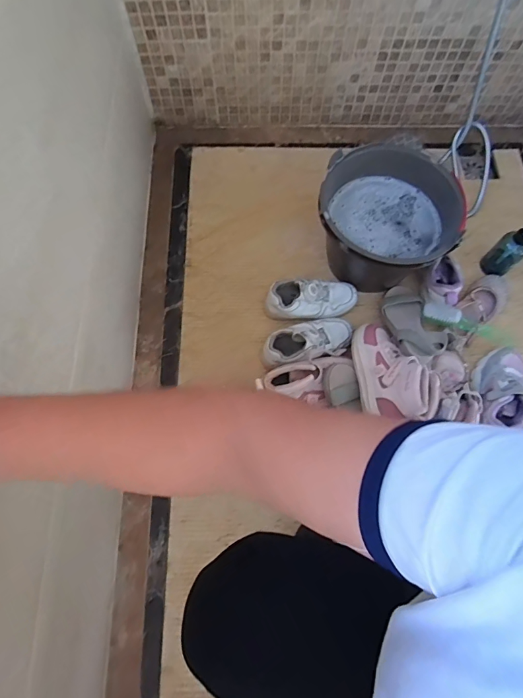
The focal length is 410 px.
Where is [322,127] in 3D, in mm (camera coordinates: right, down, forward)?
(172, -624, 1129)

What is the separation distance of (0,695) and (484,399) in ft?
2.711

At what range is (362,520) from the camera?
0.772 ft

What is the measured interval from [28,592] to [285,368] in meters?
0.495

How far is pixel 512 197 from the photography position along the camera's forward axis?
1.039 m

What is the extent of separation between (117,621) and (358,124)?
51.07 inches

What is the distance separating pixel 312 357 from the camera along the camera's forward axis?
83.7 cm

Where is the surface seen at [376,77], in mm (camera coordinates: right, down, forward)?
(290, -683, 1004)

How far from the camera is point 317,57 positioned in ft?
3.117

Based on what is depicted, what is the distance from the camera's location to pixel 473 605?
0.612ft

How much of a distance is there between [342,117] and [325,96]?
0.084m

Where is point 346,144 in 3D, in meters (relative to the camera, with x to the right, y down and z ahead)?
(0.238, -0.572, 1.124)

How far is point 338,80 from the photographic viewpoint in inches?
39.68

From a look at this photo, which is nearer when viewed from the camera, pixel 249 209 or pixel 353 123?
pixel 249 209

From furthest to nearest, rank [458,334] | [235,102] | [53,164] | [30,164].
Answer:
[235,102]
[458,334]
[53,164]
[30,164]

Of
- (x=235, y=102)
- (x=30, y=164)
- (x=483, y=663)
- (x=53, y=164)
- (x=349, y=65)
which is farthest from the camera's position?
(x=235, y=102)

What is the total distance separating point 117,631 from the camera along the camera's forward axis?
728 millimetres

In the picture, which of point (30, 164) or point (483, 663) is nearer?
point (483, 663)

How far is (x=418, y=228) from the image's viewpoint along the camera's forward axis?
84.1 cm

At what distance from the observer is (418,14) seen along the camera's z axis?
0.862m

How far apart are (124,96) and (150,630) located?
106.3 centimetres

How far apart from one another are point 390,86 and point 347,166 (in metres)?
0.384

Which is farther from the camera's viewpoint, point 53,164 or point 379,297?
point 379,297
